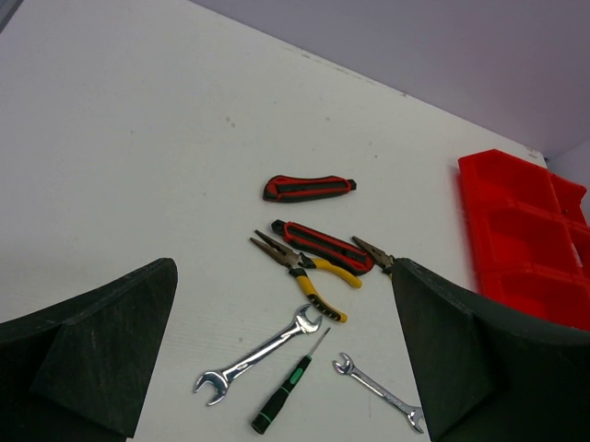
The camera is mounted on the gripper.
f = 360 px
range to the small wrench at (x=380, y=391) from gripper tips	370mm.
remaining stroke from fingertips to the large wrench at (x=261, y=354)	62mm.
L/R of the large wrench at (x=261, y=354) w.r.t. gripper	Left.
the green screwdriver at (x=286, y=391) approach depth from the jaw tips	26mm.
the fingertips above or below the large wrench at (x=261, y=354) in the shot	Above.
